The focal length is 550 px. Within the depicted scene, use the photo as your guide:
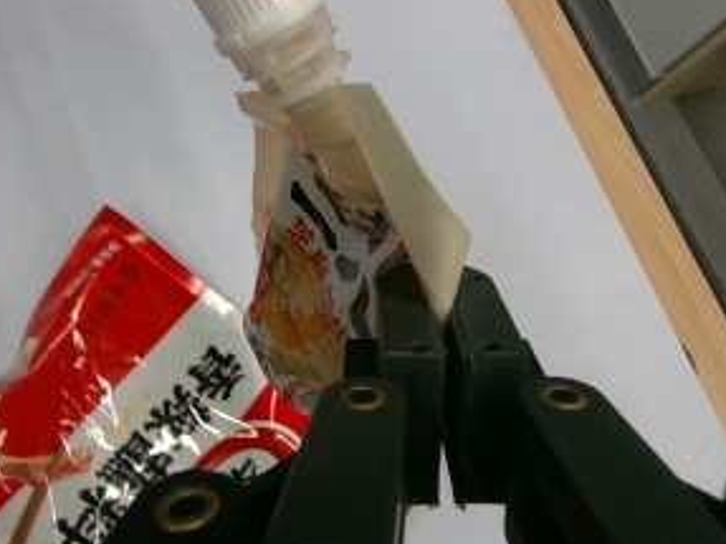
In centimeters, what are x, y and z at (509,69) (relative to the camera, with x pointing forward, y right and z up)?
(45.0, 12.2, 16.7)

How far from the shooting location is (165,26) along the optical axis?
0.358 metres

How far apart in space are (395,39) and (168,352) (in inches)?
11.32

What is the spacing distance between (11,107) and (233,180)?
125mm

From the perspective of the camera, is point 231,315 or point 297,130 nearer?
point 297,130

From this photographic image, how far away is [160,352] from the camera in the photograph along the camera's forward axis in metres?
0.277

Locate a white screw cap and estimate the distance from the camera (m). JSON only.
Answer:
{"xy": [251, 1], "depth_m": 0.085}

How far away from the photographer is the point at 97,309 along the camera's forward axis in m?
0.267

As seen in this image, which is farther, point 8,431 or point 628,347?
point 628,347

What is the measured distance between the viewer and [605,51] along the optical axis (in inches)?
58.52

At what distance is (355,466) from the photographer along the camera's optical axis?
0.188 feet

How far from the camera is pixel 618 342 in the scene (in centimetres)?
39.1

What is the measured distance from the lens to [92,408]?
258 millimetres

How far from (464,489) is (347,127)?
0.197ft

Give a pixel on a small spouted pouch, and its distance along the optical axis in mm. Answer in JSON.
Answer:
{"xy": [314, 284], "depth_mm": 133}

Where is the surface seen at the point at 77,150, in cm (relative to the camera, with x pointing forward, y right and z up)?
(31.2, -16.0, 6.8)

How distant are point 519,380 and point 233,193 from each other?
284 millimetres

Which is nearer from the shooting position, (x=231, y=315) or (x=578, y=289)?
(x=231, y=315)

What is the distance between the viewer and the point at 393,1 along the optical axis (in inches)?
17.02
